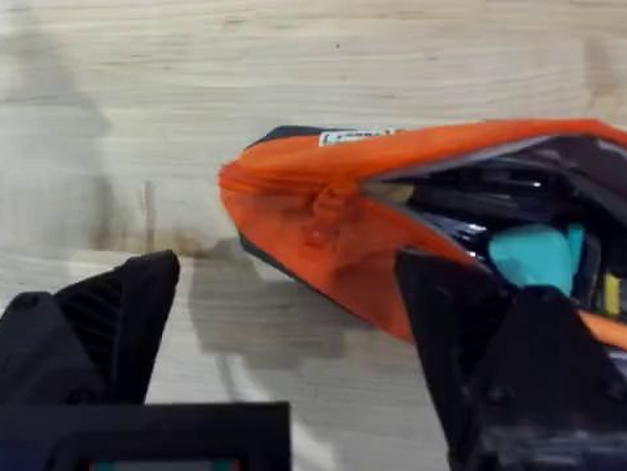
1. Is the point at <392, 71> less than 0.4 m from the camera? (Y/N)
Y
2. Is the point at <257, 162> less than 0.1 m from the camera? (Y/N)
N
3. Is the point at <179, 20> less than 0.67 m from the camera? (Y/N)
Y
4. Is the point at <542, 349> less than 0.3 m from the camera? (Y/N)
Y
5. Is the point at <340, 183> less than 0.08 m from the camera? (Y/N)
N
